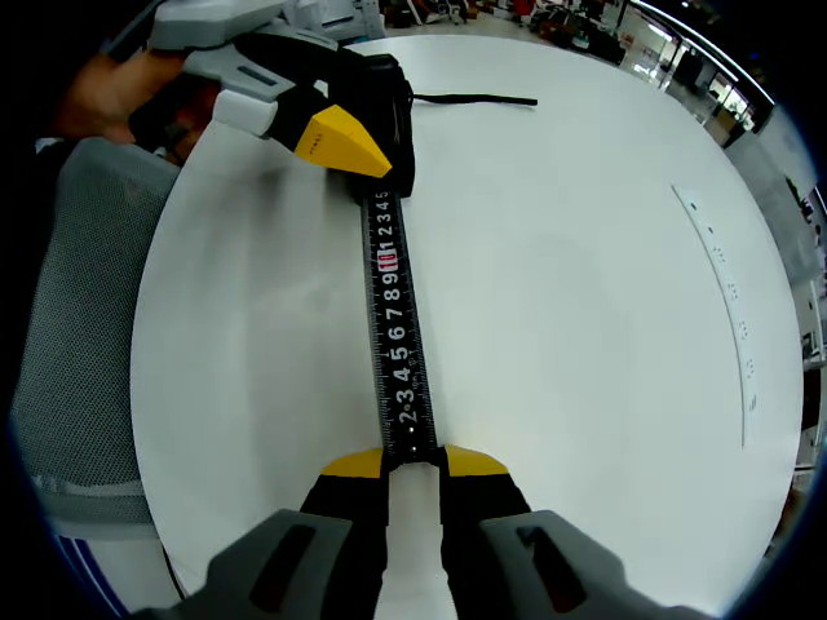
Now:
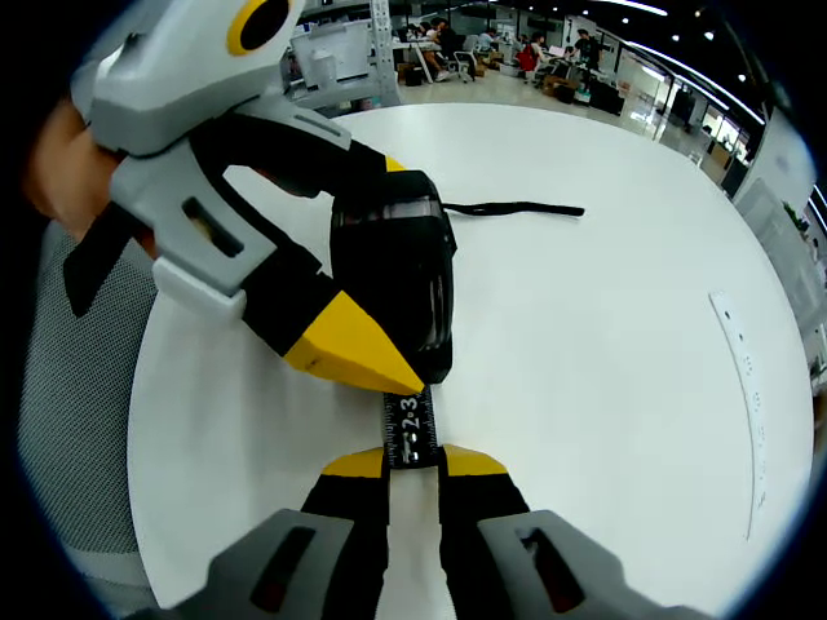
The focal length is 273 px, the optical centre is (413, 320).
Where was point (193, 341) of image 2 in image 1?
[205, 217]
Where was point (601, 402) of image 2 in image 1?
[551, 220]
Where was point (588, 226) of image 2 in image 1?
[543, 114]
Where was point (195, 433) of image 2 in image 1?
[203, 281]
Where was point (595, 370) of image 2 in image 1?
[543, 198]
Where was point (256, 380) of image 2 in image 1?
[261, 221]
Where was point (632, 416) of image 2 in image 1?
[585, 238]
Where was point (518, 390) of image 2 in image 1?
[474, 203]
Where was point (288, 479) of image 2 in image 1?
[283, 286]
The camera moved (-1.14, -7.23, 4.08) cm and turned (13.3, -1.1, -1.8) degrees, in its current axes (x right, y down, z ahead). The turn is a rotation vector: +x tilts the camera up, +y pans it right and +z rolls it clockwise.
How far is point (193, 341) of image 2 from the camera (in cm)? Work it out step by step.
Match in image 1: (205, 217)
Lens distortion: too large to triangulate
Estimated depth ≈ 16.3 cm
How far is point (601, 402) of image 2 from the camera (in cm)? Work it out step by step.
Match in image 1: (551, 220)
Lens distortion: too large to triangulate
Estimated depth ≈ 12.3 cm
